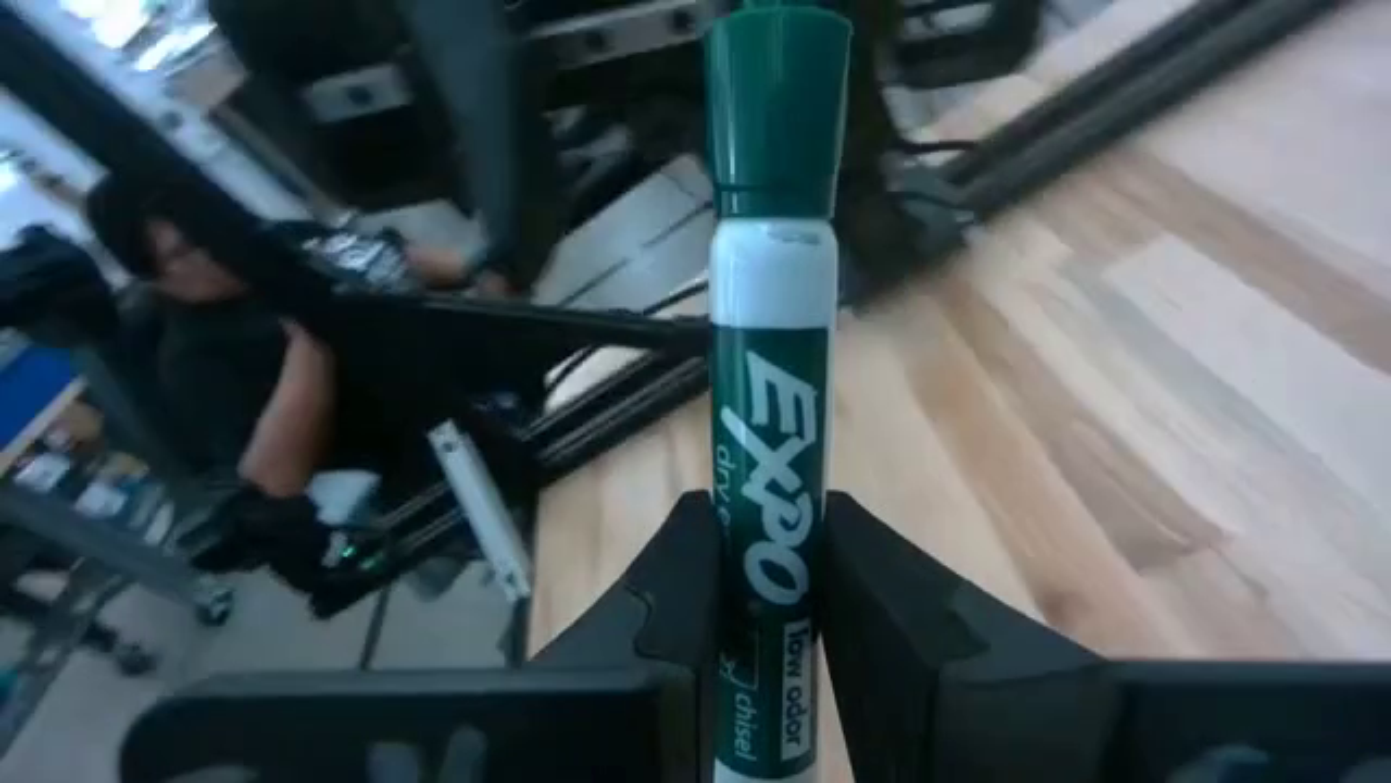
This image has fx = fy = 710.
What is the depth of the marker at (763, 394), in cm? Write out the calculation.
True size ≈ 1.4 cm
Edges: (713, 394), (829, 394)
Size in the image = 829 - 713 = 116 px
Distance = focal length × true size / size in the image = 710 × 1.4 / 116 = 8.6 cm
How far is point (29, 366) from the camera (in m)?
2.799
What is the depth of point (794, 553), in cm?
9.0
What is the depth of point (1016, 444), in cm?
38.4
